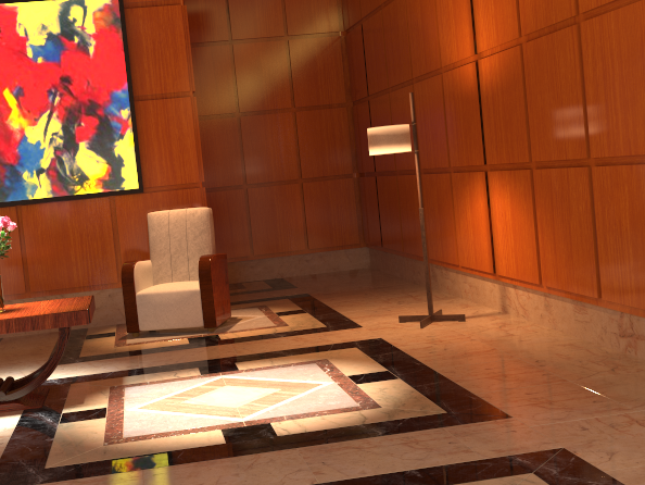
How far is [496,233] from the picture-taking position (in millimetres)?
6991

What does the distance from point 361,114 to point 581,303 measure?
5.08 meters

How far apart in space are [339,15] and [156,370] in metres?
5.90

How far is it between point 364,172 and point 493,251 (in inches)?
144

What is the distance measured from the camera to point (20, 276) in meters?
8.18

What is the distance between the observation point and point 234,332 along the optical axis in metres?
7.39

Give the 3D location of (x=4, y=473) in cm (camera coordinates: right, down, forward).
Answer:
(-139, 101, 414)

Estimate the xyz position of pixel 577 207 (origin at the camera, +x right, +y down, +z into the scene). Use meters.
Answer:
(1.48, -0.21, 5.70)

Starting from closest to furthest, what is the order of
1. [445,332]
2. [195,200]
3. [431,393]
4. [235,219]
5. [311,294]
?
1. [431,393]
2. [445,332]
3. [195,200]
4. [311,294]
5. [235,219]

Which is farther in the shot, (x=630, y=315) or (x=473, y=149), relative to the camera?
(x=473, y=149)

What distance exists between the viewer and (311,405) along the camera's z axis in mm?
4888

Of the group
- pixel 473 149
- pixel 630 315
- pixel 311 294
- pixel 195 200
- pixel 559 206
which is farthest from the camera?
pixel 311 294

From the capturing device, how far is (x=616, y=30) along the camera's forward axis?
5.04 meters

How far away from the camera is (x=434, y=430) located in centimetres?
425

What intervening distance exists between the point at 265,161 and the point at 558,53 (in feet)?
17.8

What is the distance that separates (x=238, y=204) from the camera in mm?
10701

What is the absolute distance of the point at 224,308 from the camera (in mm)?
7726

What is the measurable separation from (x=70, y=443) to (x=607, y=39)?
343cm

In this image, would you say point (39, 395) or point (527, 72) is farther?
point (527, 72)

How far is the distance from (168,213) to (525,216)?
3.00 metres

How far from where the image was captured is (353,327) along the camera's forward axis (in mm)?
7094

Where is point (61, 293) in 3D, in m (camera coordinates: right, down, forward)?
(-2.27, 0.44, 8.28)

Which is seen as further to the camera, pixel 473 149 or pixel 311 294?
pixel 311 294
